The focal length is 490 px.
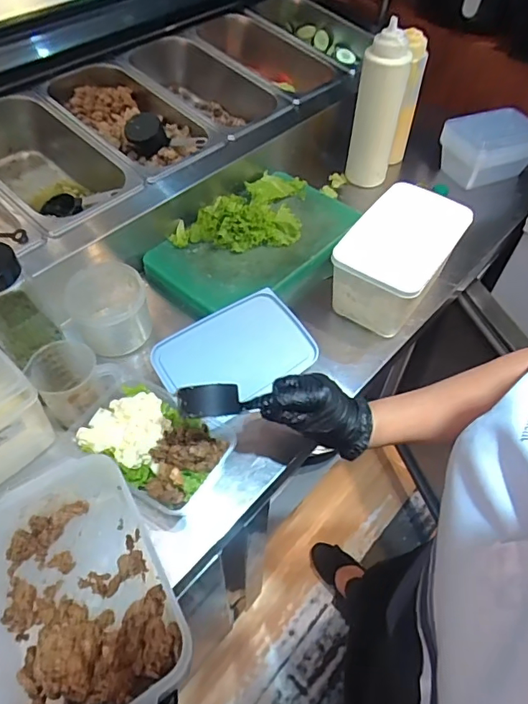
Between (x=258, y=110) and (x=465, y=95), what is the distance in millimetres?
472

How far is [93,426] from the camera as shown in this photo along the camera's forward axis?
22.45 inches

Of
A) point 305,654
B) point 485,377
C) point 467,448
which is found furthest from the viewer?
point 305,654

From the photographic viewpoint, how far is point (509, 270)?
0.95 meters

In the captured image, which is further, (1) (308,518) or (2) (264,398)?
(1) (308,518)

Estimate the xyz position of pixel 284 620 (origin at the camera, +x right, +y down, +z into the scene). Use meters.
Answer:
(0.049, 0.652, 1.197)

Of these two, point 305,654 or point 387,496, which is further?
point 387,496

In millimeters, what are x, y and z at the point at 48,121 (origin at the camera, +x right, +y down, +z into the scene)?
(-368, -395, 845)

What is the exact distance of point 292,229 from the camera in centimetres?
80.6

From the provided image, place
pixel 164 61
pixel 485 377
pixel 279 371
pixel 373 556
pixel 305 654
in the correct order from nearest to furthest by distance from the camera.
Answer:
pixel 485 377
pixel 279 371
pixel 164 61
pixel 305 654
pixel 373 556

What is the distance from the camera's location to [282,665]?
1142 mm

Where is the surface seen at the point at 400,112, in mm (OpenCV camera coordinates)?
(247, -434, 895)

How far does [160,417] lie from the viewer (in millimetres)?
571

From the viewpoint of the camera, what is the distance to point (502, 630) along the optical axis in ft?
0.71

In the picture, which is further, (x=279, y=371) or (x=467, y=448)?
(x=279, y=371)

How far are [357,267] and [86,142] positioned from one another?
1.665 feet

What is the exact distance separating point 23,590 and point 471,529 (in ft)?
1.17

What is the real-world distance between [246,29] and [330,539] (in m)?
1.26

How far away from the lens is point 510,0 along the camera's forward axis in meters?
0.97

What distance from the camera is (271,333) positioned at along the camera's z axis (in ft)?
2.28

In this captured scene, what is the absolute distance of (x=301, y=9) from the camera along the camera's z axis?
120.4 cm

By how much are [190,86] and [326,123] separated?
0.31 metres

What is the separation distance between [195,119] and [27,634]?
0.79 meters
